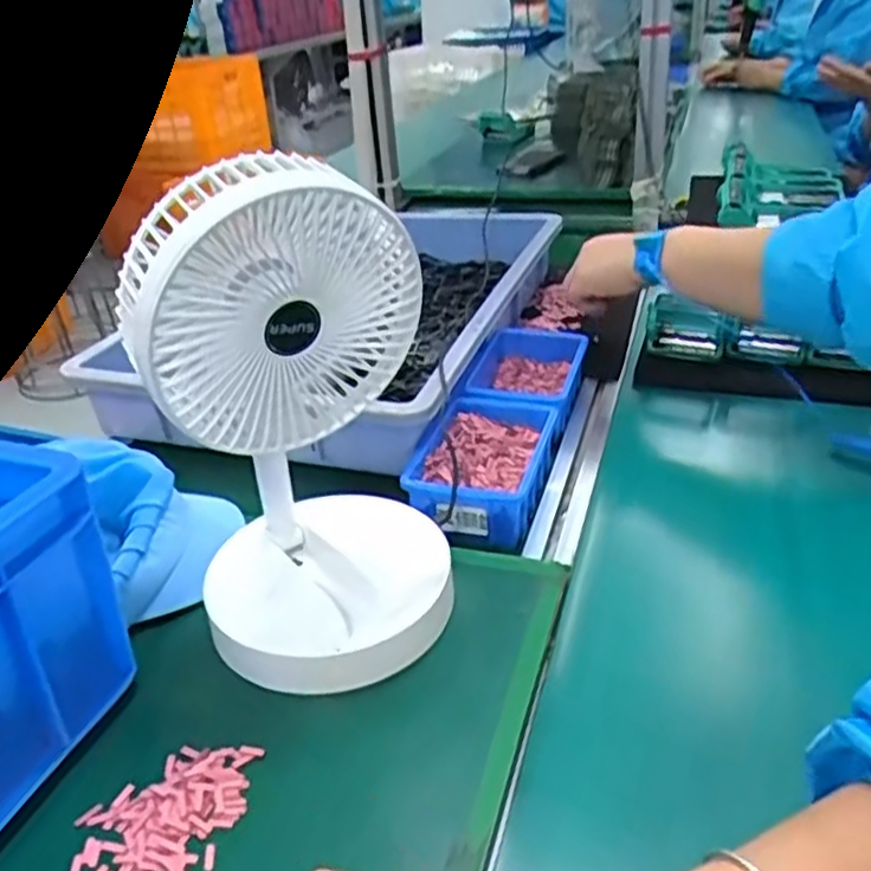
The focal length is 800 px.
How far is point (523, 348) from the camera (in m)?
0.744
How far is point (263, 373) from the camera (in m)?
0.385
